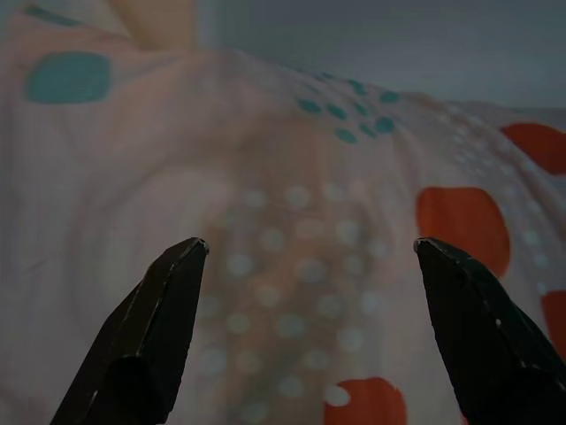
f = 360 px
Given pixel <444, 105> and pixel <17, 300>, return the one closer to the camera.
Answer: From the camera's viewpoint, the closer of pixel <444, 105> and pixel <17, 300> is pixel <17, 300>.
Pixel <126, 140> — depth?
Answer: The image puts pixel <126, 140> at a depth of 0.228 metres.
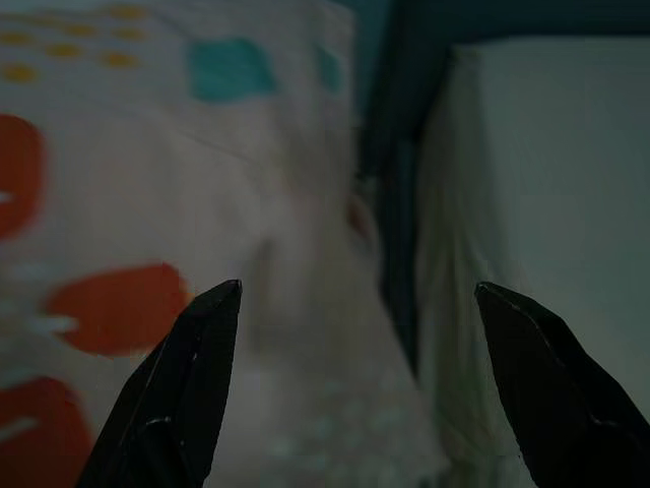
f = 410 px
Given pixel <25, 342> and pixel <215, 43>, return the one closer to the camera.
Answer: From the camera's viewpoint, the closer of pixel <25, 342> and pixel <215, 43> is pixel <25, 342>.
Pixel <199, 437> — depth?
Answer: The image puts pixel <199, 437> at a depth of 0.078 metres.
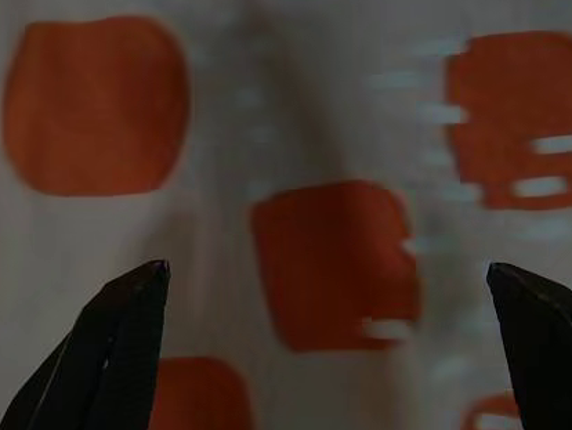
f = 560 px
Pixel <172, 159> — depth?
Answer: The image puts pixel <172, 159> at a depth of 0.167 metres.
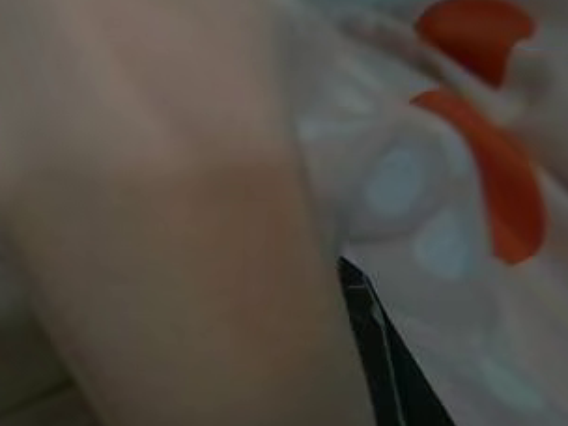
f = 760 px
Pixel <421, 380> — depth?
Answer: The image puts pixel <421, 380> at a depth of 0.068 metres.
